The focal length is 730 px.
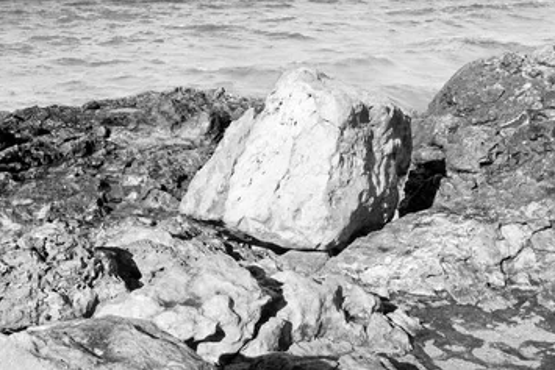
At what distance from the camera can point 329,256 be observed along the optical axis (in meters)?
6.32

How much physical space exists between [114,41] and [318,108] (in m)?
17.2

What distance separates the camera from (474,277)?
6.08 meters

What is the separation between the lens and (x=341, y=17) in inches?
1202

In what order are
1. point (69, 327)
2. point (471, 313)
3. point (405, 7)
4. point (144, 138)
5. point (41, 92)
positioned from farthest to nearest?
1. point (405, 7)
2. point (41, 92)
3. point (144, 138)
4. point (471, 313)
5. point (69, 327)

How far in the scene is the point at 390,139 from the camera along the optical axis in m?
6.56

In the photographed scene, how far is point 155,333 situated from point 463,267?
3.53 m

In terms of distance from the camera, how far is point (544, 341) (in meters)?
5.40

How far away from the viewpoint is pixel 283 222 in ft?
20.3

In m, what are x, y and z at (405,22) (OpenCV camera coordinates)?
(4.95, -6.33, 28.97)

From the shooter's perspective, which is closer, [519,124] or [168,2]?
[519,124]

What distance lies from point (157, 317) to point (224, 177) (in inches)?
99.2

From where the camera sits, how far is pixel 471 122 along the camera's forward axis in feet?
25.6

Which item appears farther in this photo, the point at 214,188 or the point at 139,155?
the point at 139,155

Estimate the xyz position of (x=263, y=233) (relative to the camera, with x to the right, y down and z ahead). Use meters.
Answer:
(-0.12, 0.41, 6.24)

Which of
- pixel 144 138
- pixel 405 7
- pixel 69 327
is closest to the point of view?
pixel 69 327

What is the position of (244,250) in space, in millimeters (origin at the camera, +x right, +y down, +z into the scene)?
(-253, 501, 5581)

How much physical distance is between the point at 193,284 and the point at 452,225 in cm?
276

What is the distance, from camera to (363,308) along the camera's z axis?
5.21m

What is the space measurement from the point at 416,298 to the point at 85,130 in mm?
4953

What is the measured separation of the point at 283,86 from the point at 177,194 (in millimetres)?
1667

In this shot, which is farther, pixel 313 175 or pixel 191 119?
pixel 191 119

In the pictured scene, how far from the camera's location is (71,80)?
16055 mm
